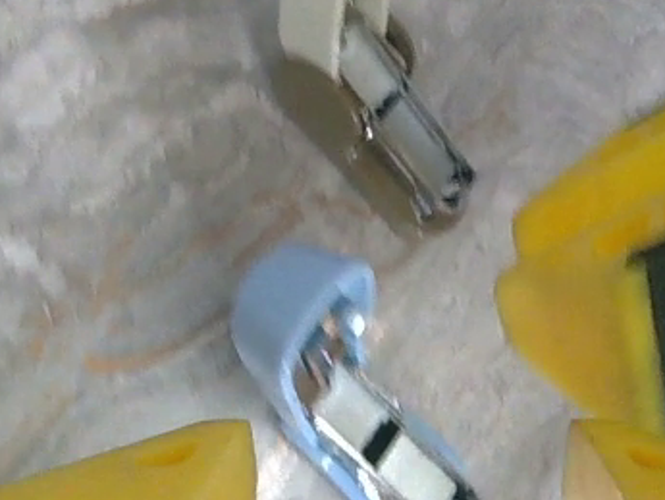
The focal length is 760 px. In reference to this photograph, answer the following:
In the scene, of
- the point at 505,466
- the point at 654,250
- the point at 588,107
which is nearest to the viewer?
the point at 654,250

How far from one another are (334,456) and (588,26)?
6.58 inches

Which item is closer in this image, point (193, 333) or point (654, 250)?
point (654, 250)

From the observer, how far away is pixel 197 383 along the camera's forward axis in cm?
18.1

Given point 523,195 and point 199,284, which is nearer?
point 199,284

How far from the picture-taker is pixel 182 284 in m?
0.180

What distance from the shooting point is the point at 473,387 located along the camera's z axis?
0.721 feet

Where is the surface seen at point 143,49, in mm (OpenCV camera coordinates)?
(-44, -47, 176)

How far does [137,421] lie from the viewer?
174 mm

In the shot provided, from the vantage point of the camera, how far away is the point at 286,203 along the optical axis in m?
0.193

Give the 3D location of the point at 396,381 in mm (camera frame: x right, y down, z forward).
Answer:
(18, 35, 207)

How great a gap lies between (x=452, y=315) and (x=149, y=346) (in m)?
0.086

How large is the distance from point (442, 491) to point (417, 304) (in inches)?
1.92

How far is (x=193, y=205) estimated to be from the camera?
0.181 metres

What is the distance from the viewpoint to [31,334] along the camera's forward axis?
6.46 inches

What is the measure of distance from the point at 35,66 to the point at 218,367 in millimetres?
79

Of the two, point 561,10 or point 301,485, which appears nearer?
point 301,485

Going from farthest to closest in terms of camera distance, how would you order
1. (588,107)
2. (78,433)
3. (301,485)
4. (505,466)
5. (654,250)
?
(588,107)
(505,466)
(301,485)
(78,433)
(654,250)

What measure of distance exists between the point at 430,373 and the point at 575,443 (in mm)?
127

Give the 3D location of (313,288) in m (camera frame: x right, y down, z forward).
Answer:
(-0.003, 0.007, 0.139)

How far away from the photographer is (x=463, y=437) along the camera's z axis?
8.56 inches

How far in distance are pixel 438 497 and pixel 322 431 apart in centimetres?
4.0

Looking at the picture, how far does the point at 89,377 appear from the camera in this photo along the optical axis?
169mm
